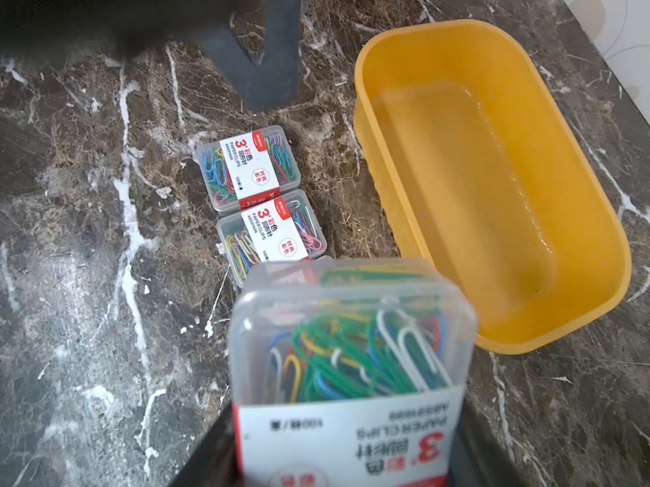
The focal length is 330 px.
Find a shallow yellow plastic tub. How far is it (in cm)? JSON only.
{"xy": [495, 203], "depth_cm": 31.2}
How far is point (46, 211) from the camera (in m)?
0.244
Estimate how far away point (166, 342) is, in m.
0.233
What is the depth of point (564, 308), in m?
0.251
